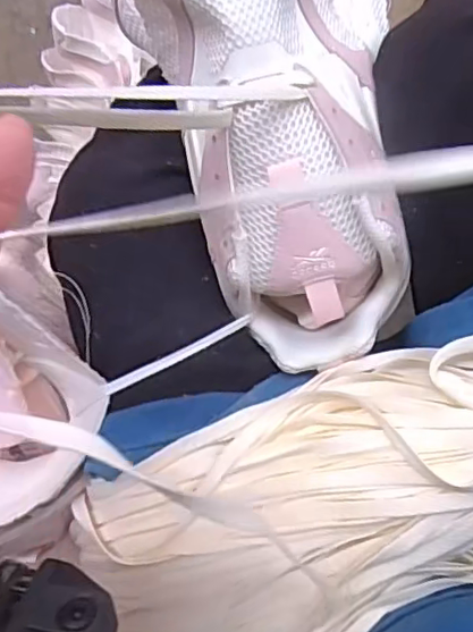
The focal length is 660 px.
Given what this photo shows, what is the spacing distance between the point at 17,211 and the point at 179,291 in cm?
17.2

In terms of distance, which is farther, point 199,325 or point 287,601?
point 199,325

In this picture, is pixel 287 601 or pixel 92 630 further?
pixel 287 601

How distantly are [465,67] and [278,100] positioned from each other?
0.304ft

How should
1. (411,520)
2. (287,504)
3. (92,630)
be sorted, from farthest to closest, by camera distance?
(287,504), (411,520), (92,630)

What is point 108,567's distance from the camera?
1.172 feet

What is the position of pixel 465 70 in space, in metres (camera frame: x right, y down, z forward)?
(0.110, -0.118, 0.312)

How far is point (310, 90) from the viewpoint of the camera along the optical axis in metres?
0.31

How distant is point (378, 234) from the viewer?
314mm

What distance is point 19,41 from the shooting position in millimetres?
785

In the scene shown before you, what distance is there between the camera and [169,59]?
340mm

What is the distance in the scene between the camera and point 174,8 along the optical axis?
0.31m

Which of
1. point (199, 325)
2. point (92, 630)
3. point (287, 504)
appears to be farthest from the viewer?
point (199, 325)

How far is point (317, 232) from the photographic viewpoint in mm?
319

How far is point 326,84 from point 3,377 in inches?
9.08

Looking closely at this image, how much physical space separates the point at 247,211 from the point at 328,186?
0.131ft

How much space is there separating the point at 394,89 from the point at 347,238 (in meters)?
0.09

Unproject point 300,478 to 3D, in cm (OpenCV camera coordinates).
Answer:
(3.1, 8.0, 32.1)

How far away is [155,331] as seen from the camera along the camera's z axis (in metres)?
0.35

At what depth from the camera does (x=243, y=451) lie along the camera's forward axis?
13.06 inches

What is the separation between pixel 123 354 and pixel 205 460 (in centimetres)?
7.4

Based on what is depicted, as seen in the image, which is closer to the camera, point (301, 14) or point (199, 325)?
point (301, 14)

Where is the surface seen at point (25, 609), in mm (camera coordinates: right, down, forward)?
(-62, 87, 199)
